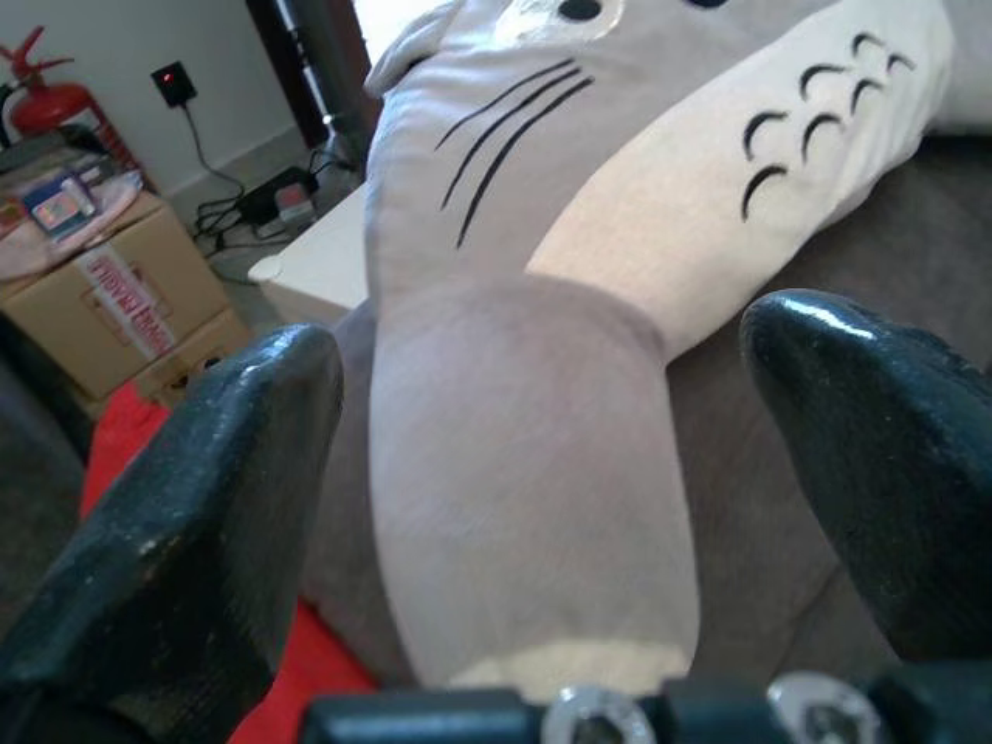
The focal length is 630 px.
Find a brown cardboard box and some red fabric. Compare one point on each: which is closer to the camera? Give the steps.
Brown cardboard box: at (112, 310), depth ≈ 86.4 cm
Red fabric: at (318, 665), depth ≈ 27.1 cm
Compare the depths: 27.1 < 86.4
Closer to the camera: red fabric
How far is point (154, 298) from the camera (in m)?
0.896
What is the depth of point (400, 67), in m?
0.346
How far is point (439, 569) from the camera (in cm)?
19.1
